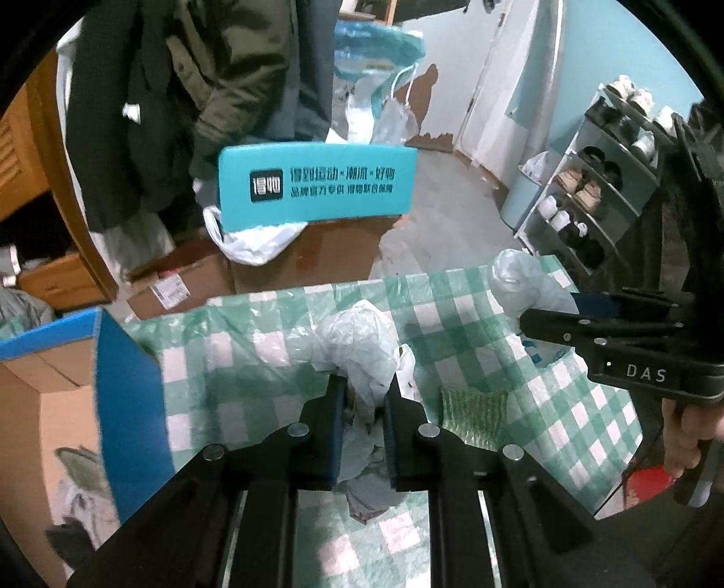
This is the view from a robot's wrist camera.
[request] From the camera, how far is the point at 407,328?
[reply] roughly 12.0 in
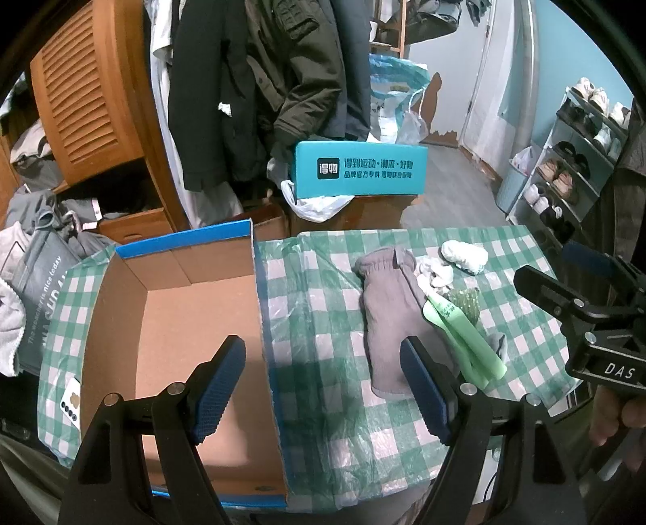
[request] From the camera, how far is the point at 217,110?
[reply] roughly 17.5 in
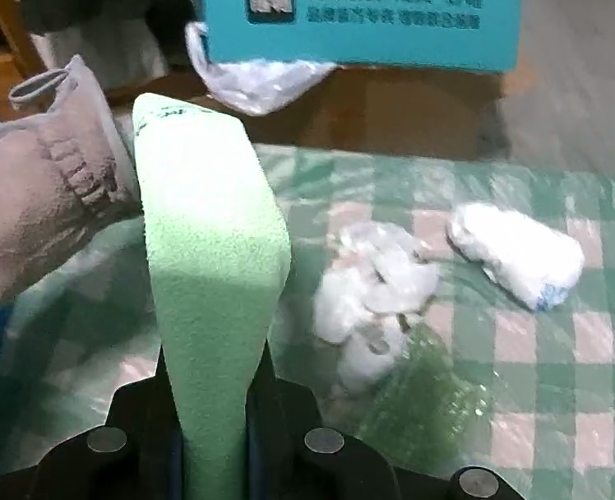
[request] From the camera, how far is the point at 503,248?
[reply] roughly 12.0 in
